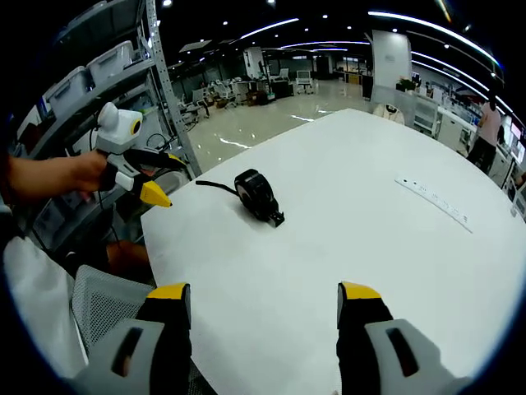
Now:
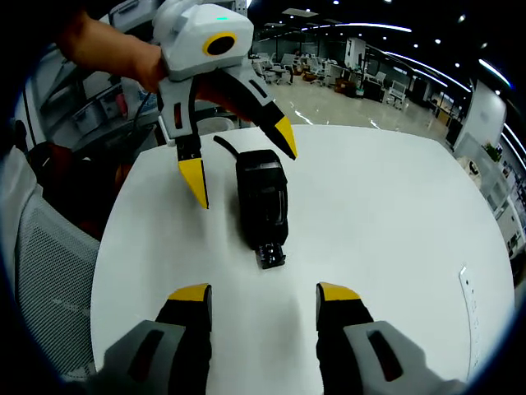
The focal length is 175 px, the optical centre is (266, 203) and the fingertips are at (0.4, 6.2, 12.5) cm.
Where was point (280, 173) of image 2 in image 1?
[262, 176]
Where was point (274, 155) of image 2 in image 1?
[254, 170]
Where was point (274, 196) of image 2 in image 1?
[265, 186]
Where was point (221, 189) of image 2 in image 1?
[226, 207]
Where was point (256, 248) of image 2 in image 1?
[266, 220]
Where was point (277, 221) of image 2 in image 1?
[270, 199]
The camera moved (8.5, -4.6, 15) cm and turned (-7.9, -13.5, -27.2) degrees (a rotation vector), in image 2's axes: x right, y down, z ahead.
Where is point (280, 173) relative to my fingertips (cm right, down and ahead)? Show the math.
In image 1: (262, 176)
Lens distortion: small
Without the rotation = (262, 176) rotated by (7.9, 13.5, 27.2) degrees = (323, 161)
Disparity in x = 323 - 280 = 43 px
Pixels from centre = 323 - 266 = 57 px
Depth = (focal length * move right - pixels from centre * move ahead) / disparity = (175 * 8.5 - 57 * 15) / 43 = (1487.5 - 855) / 43 = 632.5 / 43 = 14.7 cm
Right of the camera = (x - centre x) * depth / focal length = (280 - 266) * 14.7 / 175 = 1.2 cm
Down from the camera = (y - centre y) * depth / focal length = (173 - 203) * 14.7 / 175 = -2.5 cm
From the fingertips = (right, down, depth) - fingertips = (1.2, -2.5, 14.7) - (0.4, 6.2, 12.5) = (0.8, -8.7, 2.2) cm
Between the fingers? no
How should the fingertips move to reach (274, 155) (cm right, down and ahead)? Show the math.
In image 1: (254, 170)
Lens distortion: small
Without the rotation = (254, 170) rotated by (7.9, 13.5, 27.2) degrees = (318, 152)
Disparity in x = 318 - 274 = 44 px
Pixels from centre = 318 - 266 = 52 px
Depth = (focal length * move right - pixels from centre * move ahead) / disparity = (175 * 8.5 - 52 * 15) / 44 = (1487.5 - 780) / 44 = 707.5 / 44 = 16.1 cm
Right of the camera ~ 0.7 cm
Down from the camera ~ -4.6 cm
From the fingertips = (right, down, depth) - fingertips = (0.7, -4.6, 16.1) - (0.4, 6.2, 12.5) = (0.3, -10.8, 3.6) cm
Between the fingers? no
